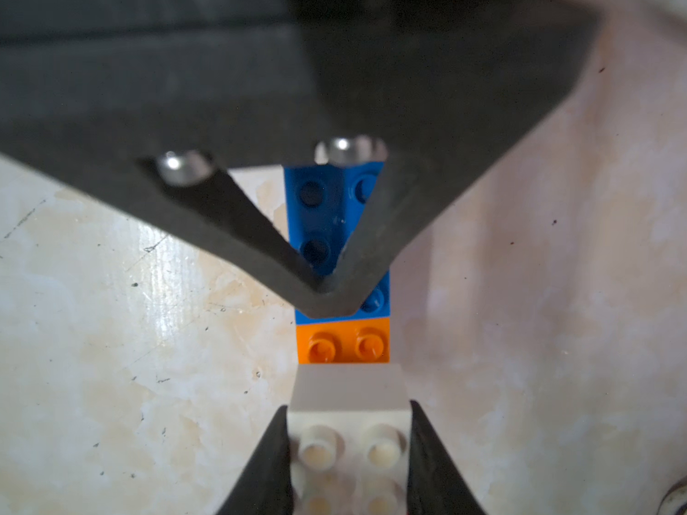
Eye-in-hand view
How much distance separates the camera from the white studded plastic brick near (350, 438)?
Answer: 8.1 cm.
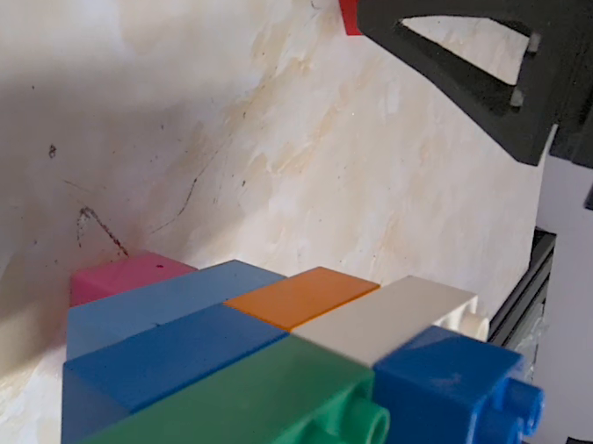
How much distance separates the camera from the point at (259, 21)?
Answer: 19.6 cm.
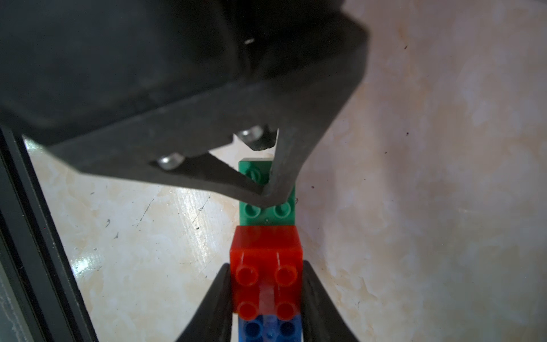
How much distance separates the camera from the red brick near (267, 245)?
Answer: 8.6 cm.
